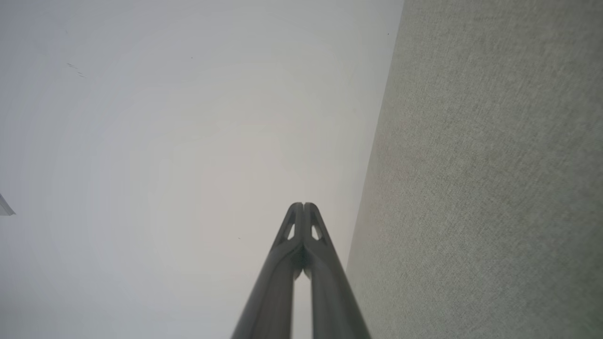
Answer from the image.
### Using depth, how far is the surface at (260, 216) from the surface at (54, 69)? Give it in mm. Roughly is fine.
534 millimetres

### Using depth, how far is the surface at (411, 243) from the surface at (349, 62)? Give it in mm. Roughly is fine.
403 millimetres

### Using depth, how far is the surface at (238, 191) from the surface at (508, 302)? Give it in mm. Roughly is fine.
542 millimetres

